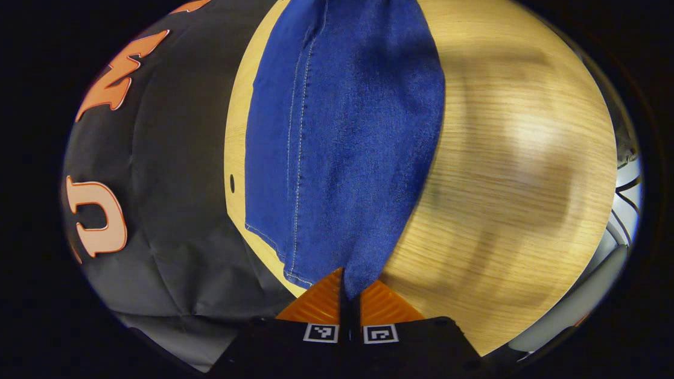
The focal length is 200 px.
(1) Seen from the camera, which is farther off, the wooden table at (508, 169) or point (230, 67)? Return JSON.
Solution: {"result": "point (230, 67)"}
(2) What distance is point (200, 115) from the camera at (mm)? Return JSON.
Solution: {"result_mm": 566}
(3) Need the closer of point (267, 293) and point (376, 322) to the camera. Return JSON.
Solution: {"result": "point (376, 322)"}
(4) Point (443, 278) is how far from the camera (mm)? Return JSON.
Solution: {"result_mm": 99}
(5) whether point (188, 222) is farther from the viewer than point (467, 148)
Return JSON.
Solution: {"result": true}
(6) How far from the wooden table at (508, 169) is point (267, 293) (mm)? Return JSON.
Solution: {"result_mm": 889}
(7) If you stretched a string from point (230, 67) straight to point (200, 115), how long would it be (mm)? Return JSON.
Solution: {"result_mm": 275}
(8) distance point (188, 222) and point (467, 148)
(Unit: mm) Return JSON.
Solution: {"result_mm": 830}
